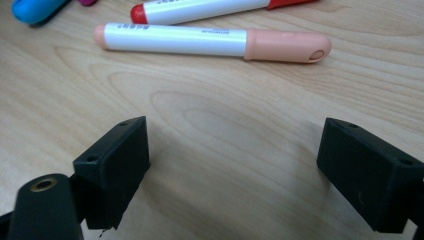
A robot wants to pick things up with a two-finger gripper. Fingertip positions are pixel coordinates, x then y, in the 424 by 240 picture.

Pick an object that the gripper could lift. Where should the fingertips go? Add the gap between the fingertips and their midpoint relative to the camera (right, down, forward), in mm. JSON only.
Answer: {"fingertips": [[206, 77], [218, 25]], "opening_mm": 42, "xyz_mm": [1, -42, 130]}

